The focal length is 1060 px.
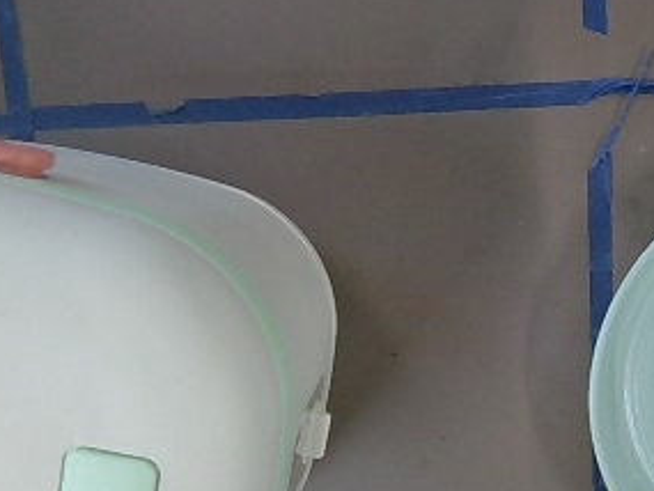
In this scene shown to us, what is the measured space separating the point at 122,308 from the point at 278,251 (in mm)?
102

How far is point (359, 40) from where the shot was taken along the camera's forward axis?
45.4 centimetres

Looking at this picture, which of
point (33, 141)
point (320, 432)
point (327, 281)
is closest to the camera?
point (320, 432)

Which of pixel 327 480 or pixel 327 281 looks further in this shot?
pixel 327 480

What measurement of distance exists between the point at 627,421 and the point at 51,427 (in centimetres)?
25.0

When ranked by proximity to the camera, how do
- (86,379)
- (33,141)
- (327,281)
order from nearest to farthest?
(86,379) → (327,281) → (33,141)

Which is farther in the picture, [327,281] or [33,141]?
[33,141]

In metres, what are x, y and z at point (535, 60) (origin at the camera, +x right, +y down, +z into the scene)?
(0.087, -0.078, 0.443)

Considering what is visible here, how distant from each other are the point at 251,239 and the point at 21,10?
0.176 m

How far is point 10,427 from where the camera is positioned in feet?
0.990

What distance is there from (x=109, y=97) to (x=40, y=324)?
0.197 m

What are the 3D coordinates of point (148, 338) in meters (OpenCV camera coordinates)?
(-0.048, 0.025, 0.297)

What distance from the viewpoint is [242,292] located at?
31.6 cm

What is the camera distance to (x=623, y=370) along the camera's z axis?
17.28 inches

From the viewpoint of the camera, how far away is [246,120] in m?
0.468

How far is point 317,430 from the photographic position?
39.9 cm

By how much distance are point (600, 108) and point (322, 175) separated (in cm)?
12.2

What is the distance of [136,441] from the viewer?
29.8cm

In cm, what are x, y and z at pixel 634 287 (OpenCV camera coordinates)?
(12.7, 1.7, 42.8)

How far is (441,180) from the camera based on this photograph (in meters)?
0.457

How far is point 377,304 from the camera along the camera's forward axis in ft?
1.543

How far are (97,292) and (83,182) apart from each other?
0.060 m

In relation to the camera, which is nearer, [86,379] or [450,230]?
[86,379]
